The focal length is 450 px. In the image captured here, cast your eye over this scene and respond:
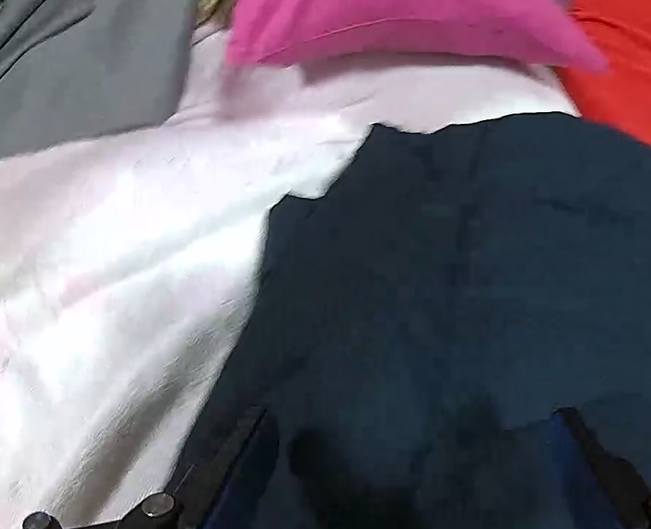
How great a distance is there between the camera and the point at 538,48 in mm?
385

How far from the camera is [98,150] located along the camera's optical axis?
14.31 inches

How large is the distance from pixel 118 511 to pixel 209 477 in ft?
0.384

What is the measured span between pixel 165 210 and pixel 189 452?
0.200m

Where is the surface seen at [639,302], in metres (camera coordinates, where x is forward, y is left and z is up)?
(0.181, -0.153, -0.017)

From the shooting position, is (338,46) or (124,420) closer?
(124,420)

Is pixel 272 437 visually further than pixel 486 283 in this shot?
No

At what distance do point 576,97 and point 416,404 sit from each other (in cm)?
63.1

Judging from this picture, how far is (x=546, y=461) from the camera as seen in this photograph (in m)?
0.130

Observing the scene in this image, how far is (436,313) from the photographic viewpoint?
17.3 cm

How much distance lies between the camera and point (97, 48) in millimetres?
375

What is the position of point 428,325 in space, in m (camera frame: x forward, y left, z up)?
(0.169, -0.039, -0.024)

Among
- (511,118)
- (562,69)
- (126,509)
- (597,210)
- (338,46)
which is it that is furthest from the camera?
(562,69)

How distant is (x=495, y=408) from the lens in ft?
0.474

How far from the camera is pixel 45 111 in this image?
35.4 cm

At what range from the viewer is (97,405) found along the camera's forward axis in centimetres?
18.8

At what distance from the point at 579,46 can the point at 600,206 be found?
0.287 metres

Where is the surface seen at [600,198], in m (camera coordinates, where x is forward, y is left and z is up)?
(0.222, -0.156, 0.041)

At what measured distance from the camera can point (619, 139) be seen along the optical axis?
0.773 ft

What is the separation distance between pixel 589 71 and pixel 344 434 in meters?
0.474

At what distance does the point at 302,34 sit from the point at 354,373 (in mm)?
278

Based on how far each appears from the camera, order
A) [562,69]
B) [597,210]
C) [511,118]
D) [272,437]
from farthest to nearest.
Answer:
[562,69], [511,118], [597,210], [272,437]

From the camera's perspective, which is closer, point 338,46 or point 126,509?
point 126,509
